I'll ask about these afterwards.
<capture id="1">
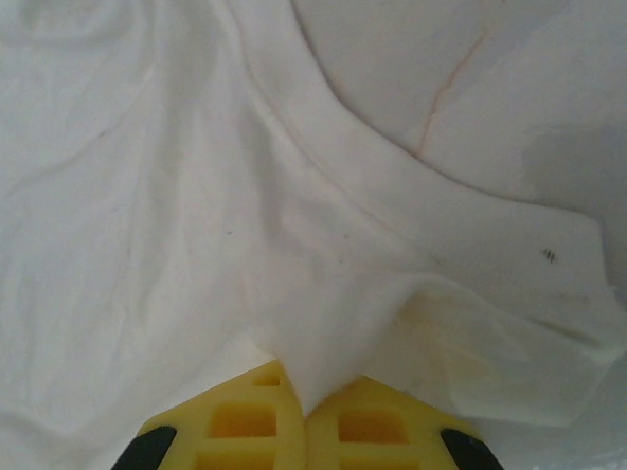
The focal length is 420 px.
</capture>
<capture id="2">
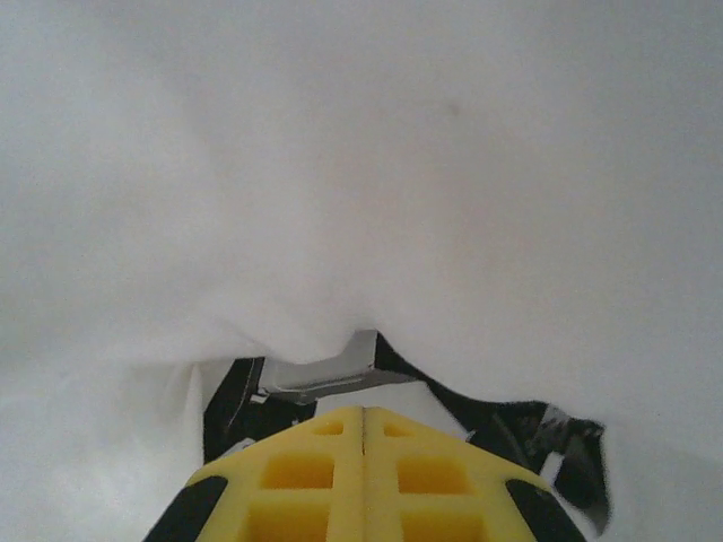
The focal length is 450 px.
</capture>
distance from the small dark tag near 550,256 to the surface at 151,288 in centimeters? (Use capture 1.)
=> Approx. 17.1 cm.
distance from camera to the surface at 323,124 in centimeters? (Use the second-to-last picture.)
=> Approx. 14.4 cm.
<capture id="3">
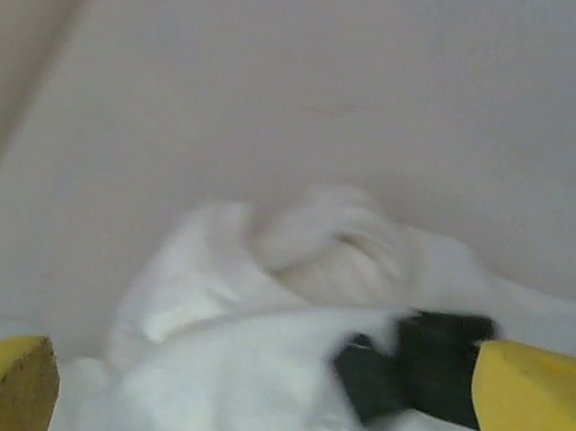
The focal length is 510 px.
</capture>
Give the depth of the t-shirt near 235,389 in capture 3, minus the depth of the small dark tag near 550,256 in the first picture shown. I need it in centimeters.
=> 17.9 cm.
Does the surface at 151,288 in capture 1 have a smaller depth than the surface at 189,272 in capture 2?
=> Yes.
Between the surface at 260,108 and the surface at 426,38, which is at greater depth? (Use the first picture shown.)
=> The surface at 260,108.
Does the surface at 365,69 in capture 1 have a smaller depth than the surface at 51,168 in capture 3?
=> Yes.
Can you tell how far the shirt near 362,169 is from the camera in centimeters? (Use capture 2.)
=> Approx. 33.7 cm.
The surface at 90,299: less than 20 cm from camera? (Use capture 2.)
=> No.
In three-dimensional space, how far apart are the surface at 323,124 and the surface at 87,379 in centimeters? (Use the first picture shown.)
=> Approx. 21.4 cm.
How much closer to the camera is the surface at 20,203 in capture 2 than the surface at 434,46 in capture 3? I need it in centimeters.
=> 6.1 cm.
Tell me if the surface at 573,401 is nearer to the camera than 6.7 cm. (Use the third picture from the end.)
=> No.
